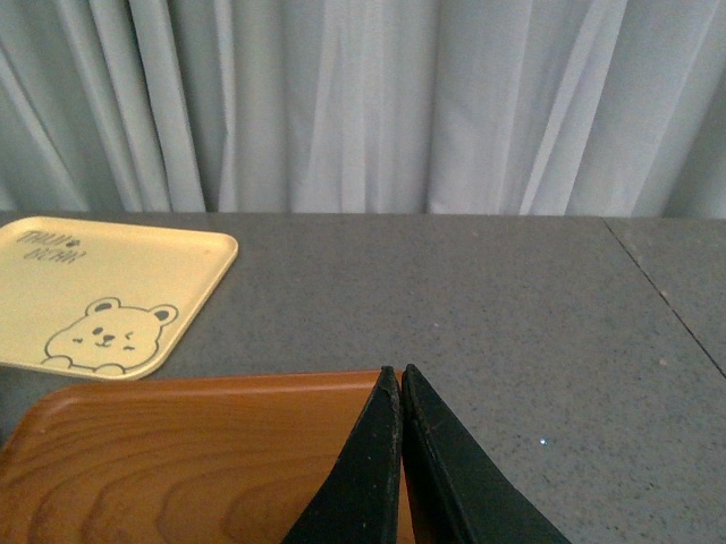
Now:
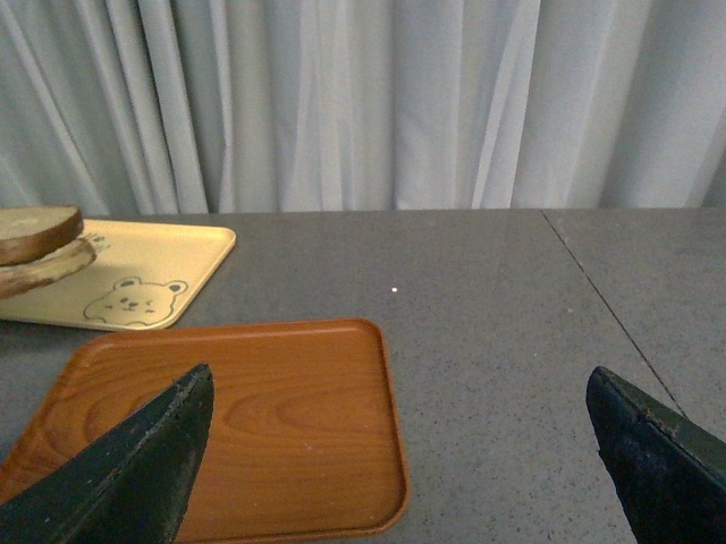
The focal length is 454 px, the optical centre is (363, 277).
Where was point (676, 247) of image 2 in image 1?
out of view
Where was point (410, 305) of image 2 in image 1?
[457, 348]
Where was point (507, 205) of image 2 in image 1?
[562, 211]
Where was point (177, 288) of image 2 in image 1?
[165, 315]
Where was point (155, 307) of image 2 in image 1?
[137, 343]
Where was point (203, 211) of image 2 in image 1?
[199, 209]
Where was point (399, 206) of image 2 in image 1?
[433, 210]
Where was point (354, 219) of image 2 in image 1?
[380, 224]
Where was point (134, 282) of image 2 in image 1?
[111, 305]
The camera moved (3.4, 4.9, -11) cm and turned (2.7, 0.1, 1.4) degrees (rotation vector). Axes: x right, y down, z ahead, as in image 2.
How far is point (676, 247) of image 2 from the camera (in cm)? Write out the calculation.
Same point in image 1: out of view, so can't triangulate
Depth ≈ 61.8 cm
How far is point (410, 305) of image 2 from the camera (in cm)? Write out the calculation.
Same point in image 1: (457, 348)
Lens distortion: small
Corrected for the turn = (457, 348) rotated by (-2.7, -0.1, -1.4) degrees = (459, 368)
Disparity in y = 368 - 305 = 63 px
Pixels from centre = 368 - 277 = 91 px
Depth = (focal length × move down - pixels from centre × move ahead) / disparity = (454 × 4.9 - 91 × (-11)) / 63 = (2224.6 - (-1001)) / 63 = 3225.6 / 63 = 51.2 cm
